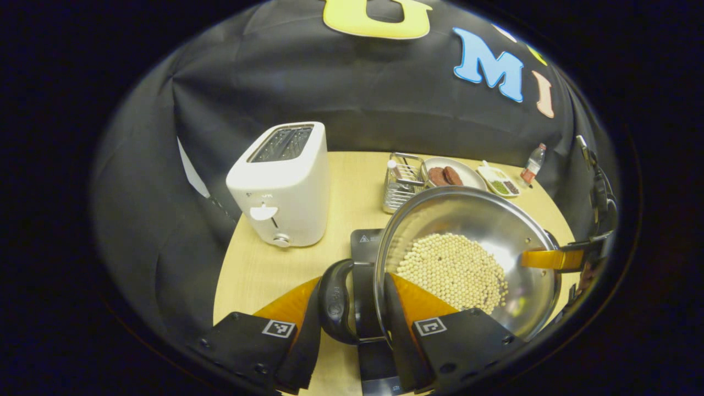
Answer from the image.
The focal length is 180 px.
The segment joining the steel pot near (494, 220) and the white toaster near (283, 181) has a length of 0.309 m.
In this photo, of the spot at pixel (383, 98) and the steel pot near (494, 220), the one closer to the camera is the steel pot near (494, 220).
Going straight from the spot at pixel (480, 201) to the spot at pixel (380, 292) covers 0.209 m.
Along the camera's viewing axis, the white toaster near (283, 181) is 0.194 m out.
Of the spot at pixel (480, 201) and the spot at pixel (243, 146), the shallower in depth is the spot at pixel (480, 201).
